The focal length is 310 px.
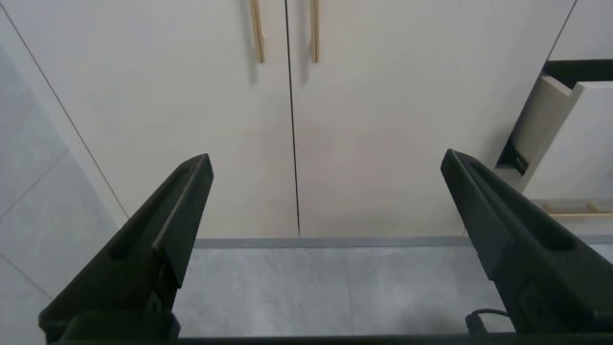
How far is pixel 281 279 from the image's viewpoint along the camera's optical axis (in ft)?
2.55

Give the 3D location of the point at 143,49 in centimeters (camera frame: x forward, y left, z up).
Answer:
(45.8, 23.6, 18.4)

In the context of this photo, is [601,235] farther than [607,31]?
Yes

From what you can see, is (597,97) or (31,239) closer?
(597,97)

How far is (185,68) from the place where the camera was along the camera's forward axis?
1.564 feet

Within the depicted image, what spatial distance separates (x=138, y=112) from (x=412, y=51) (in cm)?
45.2

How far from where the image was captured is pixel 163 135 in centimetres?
55.5

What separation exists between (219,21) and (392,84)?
0.907ft

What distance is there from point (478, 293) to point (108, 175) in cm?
85.4

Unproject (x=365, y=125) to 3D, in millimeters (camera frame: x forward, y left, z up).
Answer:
(551, -109, 88)

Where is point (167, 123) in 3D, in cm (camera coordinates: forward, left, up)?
(53.9, 23.5, 8.9)

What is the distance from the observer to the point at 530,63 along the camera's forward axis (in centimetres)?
48.6

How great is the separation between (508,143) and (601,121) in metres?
0.16

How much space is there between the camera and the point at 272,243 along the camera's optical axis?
2.748 feet

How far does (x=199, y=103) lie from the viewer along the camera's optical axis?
0.52 meters

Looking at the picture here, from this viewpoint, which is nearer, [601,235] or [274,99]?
[274,99]

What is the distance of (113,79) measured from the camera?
48.6 cm

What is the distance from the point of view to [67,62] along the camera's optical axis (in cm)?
46.9

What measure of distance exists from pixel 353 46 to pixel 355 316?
56.4cm

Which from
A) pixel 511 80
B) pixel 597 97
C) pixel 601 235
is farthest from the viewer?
pixel 601 235

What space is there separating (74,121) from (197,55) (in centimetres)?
26.0

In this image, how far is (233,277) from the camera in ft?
2.55

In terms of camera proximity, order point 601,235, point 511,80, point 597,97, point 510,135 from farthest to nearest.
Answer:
point 601,235
point 510,135
point 511,80
point 597,97
